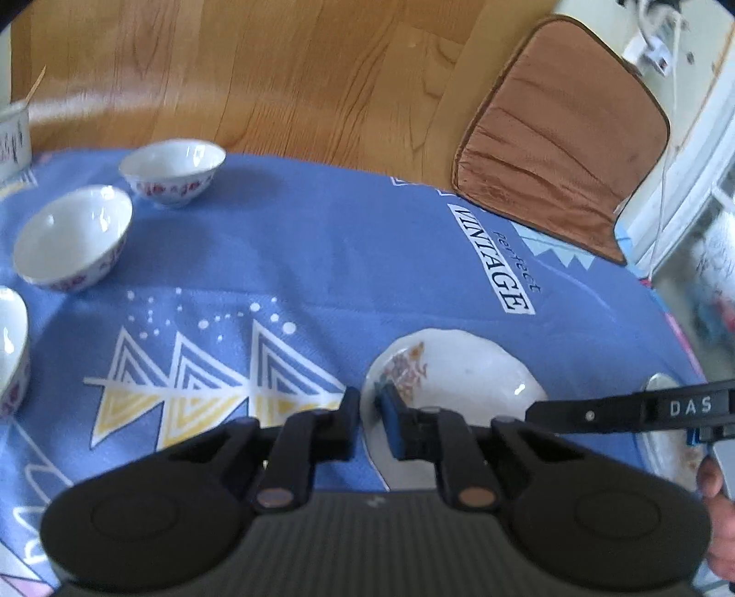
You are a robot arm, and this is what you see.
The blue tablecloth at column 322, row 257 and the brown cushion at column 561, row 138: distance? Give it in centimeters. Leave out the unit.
41.6
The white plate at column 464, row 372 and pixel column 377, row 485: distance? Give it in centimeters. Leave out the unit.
7.5
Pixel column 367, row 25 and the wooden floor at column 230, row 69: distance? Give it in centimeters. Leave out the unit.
17.3
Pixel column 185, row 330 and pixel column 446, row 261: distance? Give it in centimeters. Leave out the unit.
21.6
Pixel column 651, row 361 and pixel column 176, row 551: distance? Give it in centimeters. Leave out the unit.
43.6
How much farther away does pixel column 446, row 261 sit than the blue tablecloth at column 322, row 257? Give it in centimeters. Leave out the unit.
4.5
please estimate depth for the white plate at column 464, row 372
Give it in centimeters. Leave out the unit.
17.9
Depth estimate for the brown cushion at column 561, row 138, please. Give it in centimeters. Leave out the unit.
40.5
